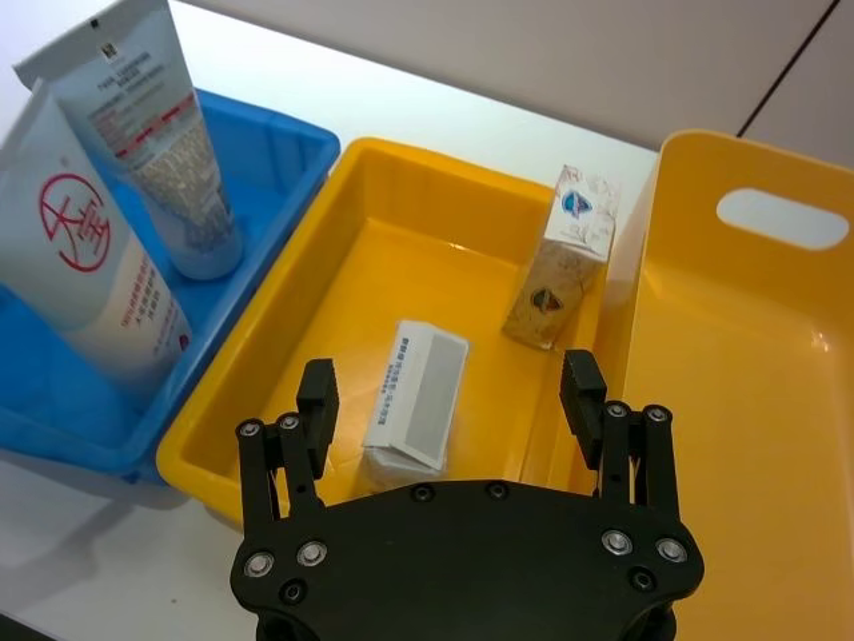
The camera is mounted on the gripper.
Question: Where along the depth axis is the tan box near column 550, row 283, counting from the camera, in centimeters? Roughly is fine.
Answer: 29 centimeters

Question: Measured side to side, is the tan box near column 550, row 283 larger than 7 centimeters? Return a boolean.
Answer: false

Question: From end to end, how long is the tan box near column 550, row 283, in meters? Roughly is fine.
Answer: 0.11 meters

